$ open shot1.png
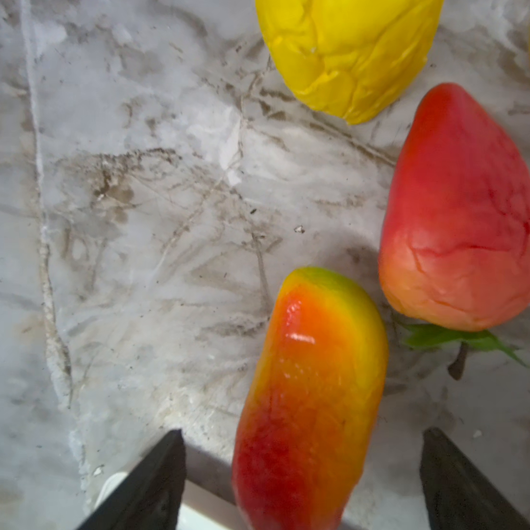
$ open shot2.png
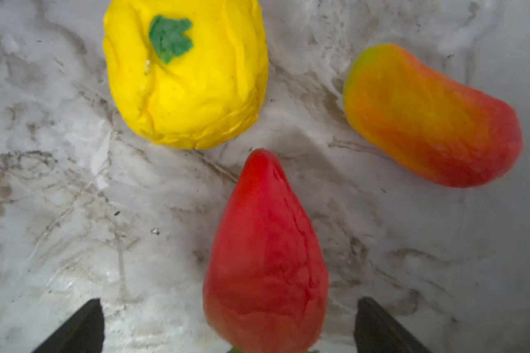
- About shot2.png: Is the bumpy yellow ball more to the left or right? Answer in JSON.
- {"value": "left"}
